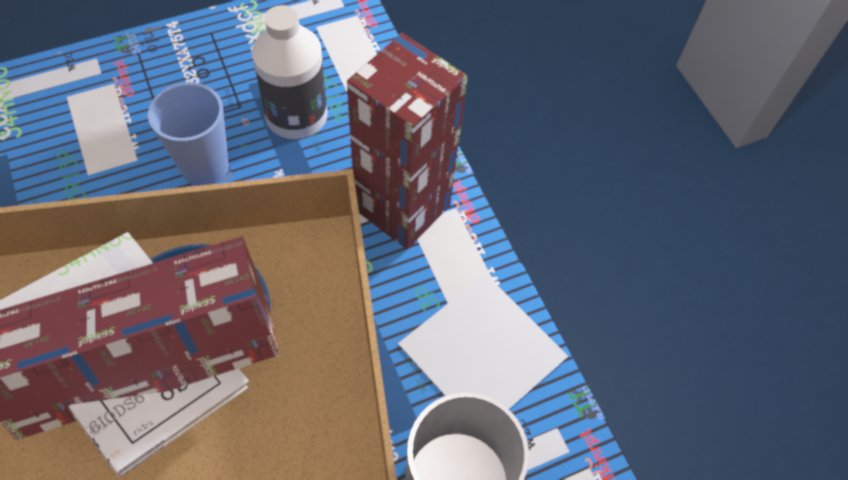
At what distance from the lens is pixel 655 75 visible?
2.12m

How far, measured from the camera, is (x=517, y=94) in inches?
81.62

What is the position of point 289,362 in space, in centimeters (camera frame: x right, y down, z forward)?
(-11.9, 10.9, 72.2)

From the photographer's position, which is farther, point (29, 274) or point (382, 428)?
point (29, 274)

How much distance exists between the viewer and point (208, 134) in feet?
2.41

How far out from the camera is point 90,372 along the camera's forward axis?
2.008 feet

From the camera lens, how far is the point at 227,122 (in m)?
0.85

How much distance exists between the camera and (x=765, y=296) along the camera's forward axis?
182.0 centimetres

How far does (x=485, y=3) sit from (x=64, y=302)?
179.2 centimetres

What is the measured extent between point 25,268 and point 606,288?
1.32 meters

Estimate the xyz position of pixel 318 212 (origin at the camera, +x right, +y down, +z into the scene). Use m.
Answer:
(-0.102, -0.027, 0.784)

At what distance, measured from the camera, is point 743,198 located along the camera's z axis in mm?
1946

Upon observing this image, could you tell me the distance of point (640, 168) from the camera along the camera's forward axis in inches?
77.82

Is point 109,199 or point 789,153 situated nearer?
point 109,199

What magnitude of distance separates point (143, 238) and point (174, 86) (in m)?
0.15

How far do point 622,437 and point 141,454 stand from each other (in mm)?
1224

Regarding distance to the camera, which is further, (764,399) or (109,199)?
(764,399)
